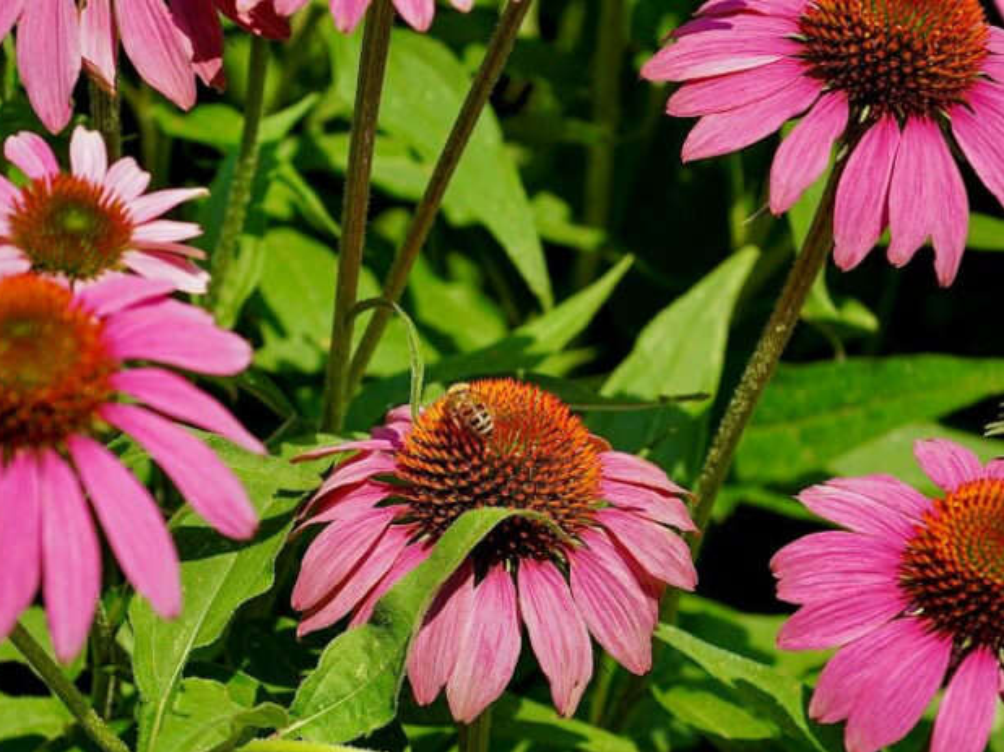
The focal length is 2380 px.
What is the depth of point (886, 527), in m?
0.419
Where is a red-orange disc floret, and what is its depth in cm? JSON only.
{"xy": [1001, 564], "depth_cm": 39.6}
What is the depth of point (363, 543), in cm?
40.6
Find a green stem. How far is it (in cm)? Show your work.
Pixel: (769, 351)
Edge pixels: (696, 522), (845, 158)
Span in pixels = sqrt((845 - 696)^2 + (522 - 158)^2) = 393 px
Real span ≈ 7.3 cm
Distance = focal length * real span / span in pixels = 2380 * 7.3 / 393 = 44.2 cm
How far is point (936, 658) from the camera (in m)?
0.396
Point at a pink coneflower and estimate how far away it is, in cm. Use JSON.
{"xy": [2, 444], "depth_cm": 32.3}
